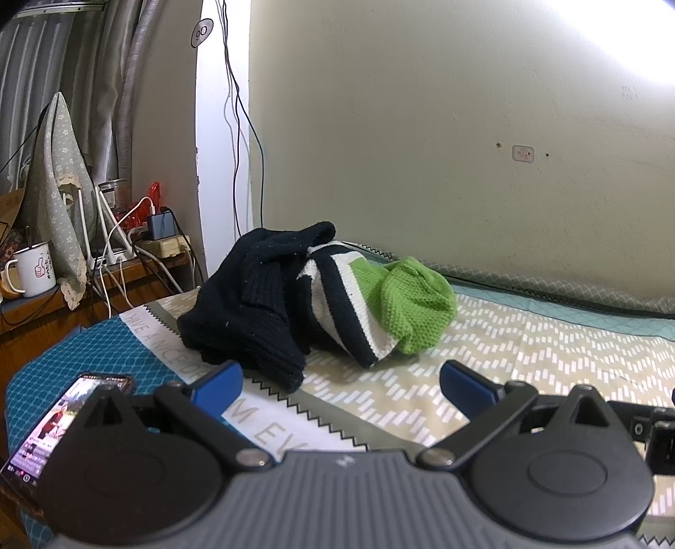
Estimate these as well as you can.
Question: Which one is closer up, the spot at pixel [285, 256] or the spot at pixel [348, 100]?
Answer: spot at pixel [285, 256]

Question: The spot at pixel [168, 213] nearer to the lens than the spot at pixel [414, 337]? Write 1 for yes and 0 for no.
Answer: 0

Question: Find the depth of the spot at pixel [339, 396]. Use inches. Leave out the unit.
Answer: 8.4

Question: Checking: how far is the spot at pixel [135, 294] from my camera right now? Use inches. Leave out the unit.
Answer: 21.7

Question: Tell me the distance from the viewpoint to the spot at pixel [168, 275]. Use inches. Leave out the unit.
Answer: 23.6

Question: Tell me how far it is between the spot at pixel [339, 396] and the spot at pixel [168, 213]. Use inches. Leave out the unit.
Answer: 23.8

